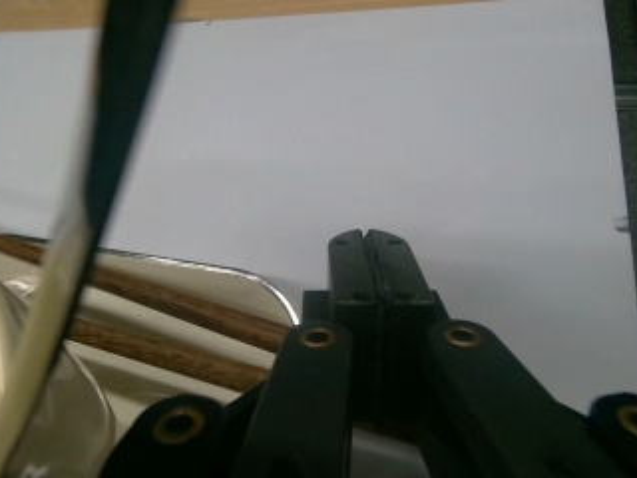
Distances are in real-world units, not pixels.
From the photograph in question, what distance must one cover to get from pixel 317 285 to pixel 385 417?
6.0 centimetres

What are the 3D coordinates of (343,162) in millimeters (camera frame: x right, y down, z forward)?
(10, -30, 169)

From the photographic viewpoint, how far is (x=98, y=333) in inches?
5.88

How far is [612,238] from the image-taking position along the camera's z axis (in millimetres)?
126

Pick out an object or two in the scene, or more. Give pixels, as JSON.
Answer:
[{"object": "spoon", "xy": [94, 188]}]

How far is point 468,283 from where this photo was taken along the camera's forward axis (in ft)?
0.42

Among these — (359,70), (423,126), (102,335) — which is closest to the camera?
(102,335)

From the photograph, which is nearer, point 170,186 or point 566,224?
point 566,224

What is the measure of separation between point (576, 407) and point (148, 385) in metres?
0.12

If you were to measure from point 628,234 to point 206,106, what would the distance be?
0.590 ft

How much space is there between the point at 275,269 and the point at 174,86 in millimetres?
132

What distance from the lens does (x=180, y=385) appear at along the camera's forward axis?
0.12 metres

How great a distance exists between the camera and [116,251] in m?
0.17

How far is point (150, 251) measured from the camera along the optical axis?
166 millimetres

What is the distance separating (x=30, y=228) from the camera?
0.620 ft

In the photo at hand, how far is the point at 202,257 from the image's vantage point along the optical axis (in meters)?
0.16

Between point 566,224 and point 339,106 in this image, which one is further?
point 339,106

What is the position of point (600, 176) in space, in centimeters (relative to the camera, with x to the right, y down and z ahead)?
(9.2, -2.1, 13.9)
